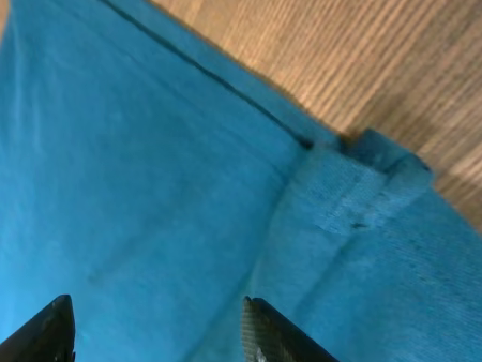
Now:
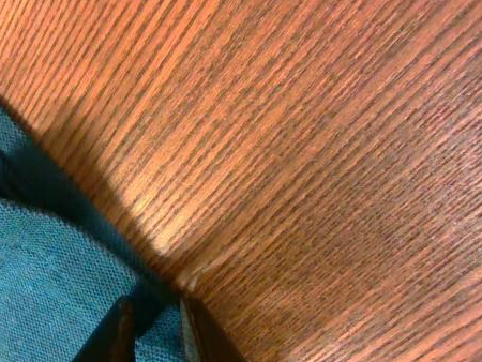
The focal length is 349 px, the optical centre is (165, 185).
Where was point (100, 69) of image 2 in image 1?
[348, 53]
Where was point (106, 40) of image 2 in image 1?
[353, 32]
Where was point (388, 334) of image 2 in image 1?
out of view
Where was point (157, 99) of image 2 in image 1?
[399, 66]
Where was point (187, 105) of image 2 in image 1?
[427, 67]
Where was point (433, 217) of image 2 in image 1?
out of view
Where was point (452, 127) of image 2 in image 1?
out of view
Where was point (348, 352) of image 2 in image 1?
out of view
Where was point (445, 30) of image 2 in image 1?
out of view
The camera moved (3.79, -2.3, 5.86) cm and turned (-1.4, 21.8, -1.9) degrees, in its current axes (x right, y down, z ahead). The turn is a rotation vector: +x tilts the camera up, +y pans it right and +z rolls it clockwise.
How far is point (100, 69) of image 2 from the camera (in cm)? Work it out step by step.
Same point in image 1: (348, 53)
Lens distortion: small
Without the rotation = (348, 53) rotated by (1.4, -21.8, 1.9) degrees = (206, 62)
Parallax in x = 206 - 100 = 106 px
Pixels from centre = 206 - 165 = 41 px
Depth = (focal length * move right - pixels from centre * move ahead) / parallax = (349 * 3.79 - 41 * 5.86) / 106 = (1322.71 - 240.26) / 106 = 1082.45 / 106 = 10.2 cm
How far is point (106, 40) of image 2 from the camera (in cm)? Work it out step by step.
Same point in image 1: (353, 32)
Lens distortion: small
Without the rotation = (353, 32) rotated by (1.4, -21.8, 1.9) degrees = (210, 44)
Parallax in x = 210 - 106 = 104 px
Pixels from centre = 210 - 165 = 45 px
Depth = (focal length * move right - pixels from centre * move ahead) / parallax = (349 * 3.79 - 45 * 5.86) / 104 = (1322.71 - 263.7) / 104 = 1059.01 / 104 = 10.2 cm
